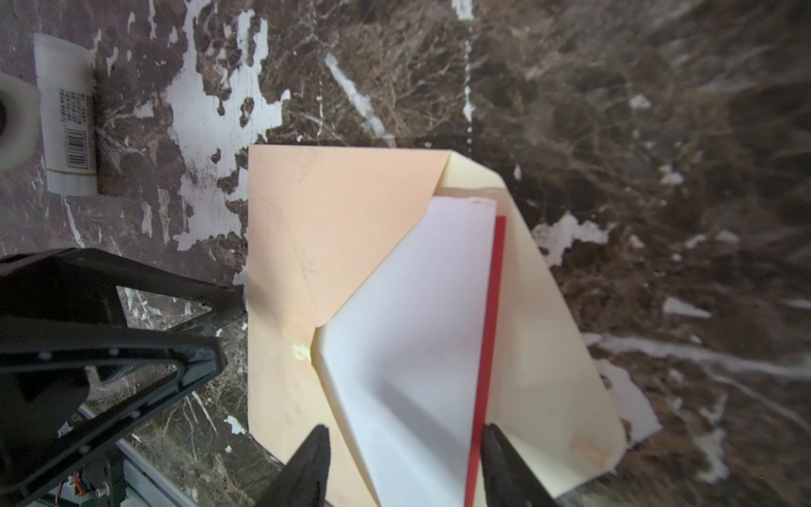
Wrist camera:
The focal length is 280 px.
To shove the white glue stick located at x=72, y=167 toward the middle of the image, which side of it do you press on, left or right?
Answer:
left
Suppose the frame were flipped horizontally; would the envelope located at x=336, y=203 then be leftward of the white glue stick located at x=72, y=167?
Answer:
yes
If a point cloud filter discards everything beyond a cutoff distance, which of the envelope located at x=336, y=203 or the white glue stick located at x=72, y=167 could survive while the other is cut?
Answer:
the envelope
